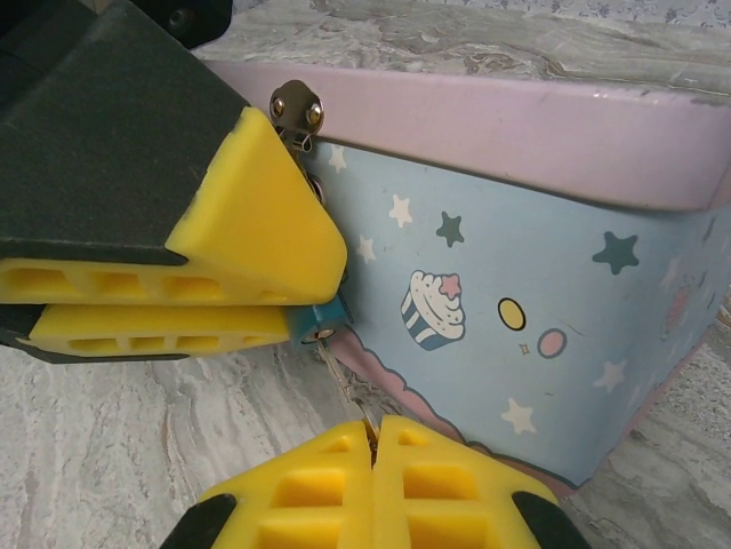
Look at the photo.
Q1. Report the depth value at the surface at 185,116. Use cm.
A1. 7.4

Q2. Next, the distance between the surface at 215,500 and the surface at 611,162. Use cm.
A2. 7.8

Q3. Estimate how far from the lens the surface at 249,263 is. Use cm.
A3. 8.1

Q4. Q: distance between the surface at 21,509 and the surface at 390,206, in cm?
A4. 19.6

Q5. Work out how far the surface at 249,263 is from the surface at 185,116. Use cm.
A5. 2.7

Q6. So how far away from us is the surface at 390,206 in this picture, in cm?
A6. 10.6

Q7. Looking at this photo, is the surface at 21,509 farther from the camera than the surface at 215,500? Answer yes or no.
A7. Yes

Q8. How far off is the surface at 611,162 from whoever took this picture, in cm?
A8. 6.9

